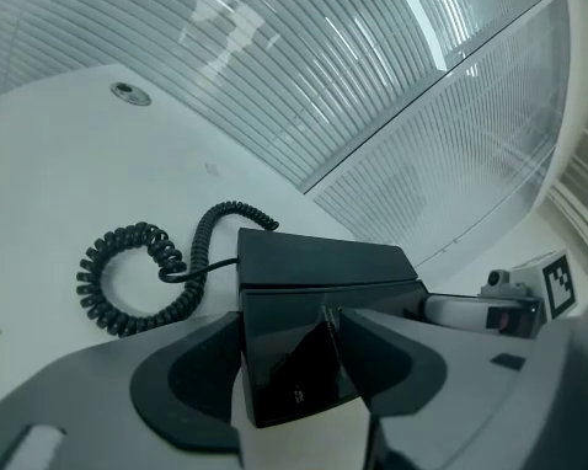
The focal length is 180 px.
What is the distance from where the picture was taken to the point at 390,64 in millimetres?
299

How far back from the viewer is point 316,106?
14.14 inches

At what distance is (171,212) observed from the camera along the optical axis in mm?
151

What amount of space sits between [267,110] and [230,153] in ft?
0.470

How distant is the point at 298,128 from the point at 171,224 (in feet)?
1.196

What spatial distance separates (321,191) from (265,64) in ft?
1.105

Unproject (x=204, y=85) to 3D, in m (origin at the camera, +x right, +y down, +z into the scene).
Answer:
(-0.174, -0.292, 0.276)

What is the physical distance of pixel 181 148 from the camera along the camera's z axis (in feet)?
0.669

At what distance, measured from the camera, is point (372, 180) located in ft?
1.791

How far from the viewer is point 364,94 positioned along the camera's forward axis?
0.350 m

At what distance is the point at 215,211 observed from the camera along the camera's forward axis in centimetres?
17.8

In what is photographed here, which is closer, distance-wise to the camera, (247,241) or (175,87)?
(247,241)

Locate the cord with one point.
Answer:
[132, 277]

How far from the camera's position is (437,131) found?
44.0cm

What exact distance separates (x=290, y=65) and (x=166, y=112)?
25.2cm

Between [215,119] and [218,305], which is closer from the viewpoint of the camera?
[218,305]

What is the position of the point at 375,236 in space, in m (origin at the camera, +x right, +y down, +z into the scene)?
(0.363, 0.011, 0.790)
